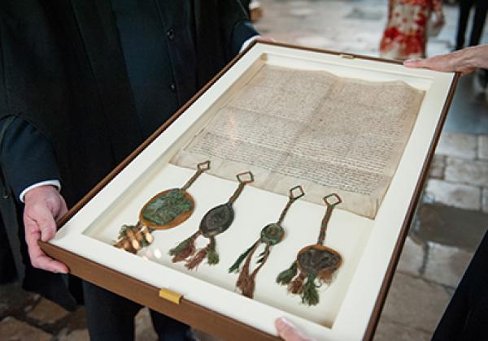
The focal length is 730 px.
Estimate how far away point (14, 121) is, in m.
1.369
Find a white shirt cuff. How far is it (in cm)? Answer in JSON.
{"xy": [40, 184], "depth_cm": 134.8}
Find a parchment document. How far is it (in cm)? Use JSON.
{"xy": [311, 135], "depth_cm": 139.0}
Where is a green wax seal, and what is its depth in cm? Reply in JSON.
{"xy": [167, 208], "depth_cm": 124.5}
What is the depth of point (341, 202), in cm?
123.9
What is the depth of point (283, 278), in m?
1.132
